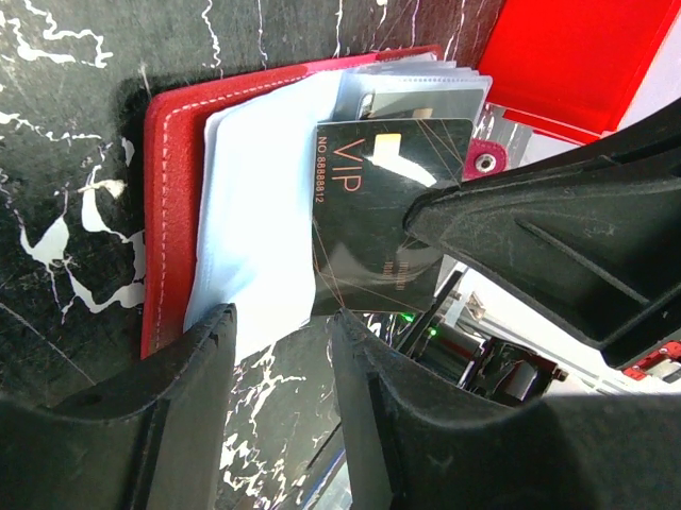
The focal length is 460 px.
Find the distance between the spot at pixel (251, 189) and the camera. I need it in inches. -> About 5.0 inches from the camera.
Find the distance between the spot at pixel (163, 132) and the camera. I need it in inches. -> About 3.6 inches from the camera.
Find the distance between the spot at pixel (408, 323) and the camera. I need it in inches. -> About 18.9 inches from the camera.
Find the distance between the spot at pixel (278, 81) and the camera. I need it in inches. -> About 4.7 inches from the camera.
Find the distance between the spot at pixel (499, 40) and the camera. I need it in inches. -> About 10.7 inches from the camera.
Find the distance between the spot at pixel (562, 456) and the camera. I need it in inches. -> About 1.3 inches from the camera.
